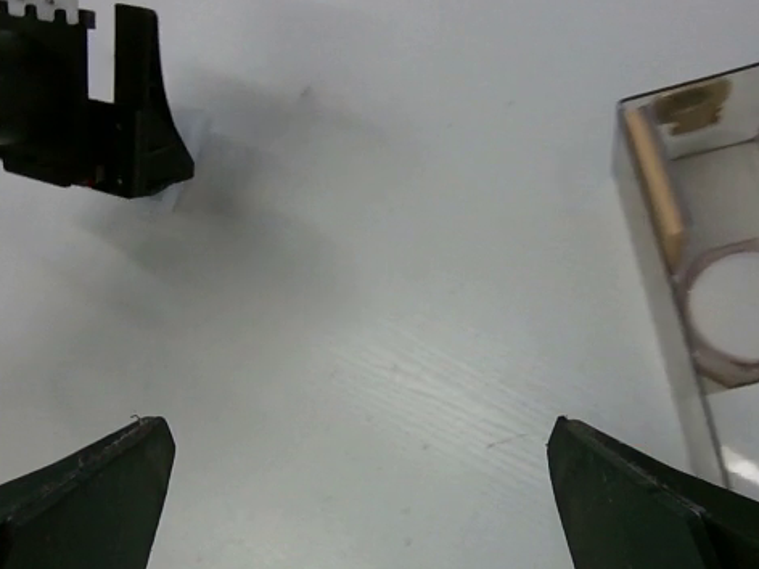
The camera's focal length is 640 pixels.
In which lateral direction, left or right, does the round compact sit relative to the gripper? right
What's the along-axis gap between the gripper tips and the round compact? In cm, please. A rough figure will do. 12 cm
